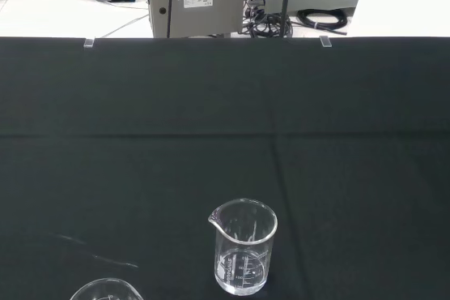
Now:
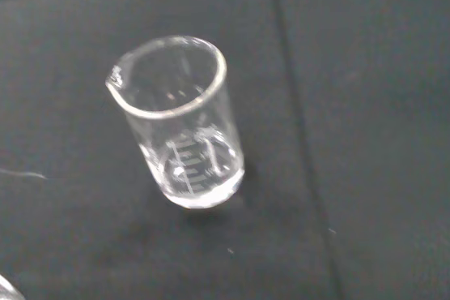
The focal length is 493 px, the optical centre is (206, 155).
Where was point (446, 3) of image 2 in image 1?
[379, 191]
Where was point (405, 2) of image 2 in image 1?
[356, 185]
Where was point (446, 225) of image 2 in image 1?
out of view
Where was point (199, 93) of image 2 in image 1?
[254, 228]
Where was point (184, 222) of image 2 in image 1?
out of view
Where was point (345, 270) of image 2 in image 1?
out of view
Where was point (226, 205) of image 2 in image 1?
[257, 295]
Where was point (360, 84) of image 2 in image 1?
[332, 233]
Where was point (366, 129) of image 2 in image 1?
[336, 260]
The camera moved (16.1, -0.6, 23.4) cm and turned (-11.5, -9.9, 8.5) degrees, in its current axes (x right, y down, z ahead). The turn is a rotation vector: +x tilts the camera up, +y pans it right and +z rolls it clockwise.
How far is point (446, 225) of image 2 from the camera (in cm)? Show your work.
Same point in image 1: out of view, so can't triangulate
Depth by eye ≈ 30.0 cm
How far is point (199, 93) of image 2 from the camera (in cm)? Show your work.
Same point in image 1: (254, 228)
Lens distortion: small
With the camera's turn undone = (254, 228) rotated by (11.5, 9.9, -8.5) degrees = (345, 115)
Parallax in x = 345 - 199 = 146 px
Pixels from centre = 345 - 206 = 139 px
Depth = (focal length * move right - pixels from centre * move ahead) / parallax = (493 * 16.1 - 139 * 23.4) / 146 = (7937.3 - 3252.6) / 146 = 4684.7 / 146 = 32.1 cm
